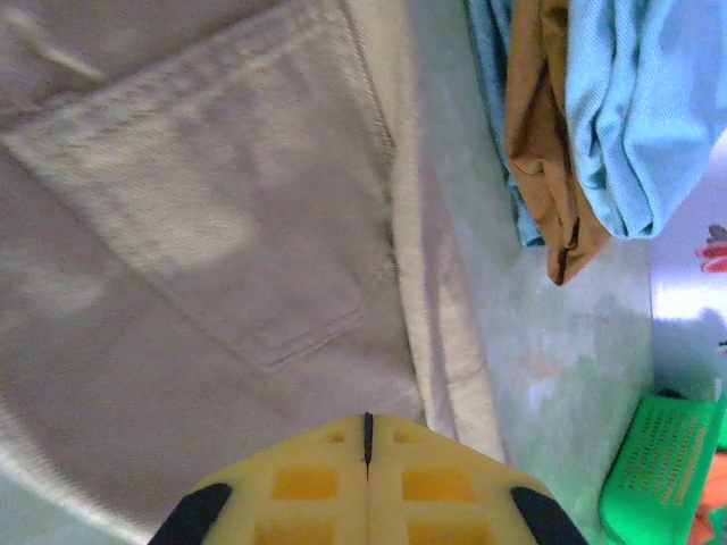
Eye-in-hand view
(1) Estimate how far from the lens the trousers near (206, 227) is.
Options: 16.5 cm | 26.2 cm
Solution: 16.5 cm
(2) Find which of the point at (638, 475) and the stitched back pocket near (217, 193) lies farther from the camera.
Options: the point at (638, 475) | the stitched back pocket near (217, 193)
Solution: the point at (638, 475)
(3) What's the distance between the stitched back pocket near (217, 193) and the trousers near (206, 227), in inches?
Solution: 0.5 in
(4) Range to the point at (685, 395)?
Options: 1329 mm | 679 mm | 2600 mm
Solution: 679 mm
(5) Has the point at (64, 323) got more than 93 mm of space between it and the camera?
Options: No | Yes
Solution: Yes
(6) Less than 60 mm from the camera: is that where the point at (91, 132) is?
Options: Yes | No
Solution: No
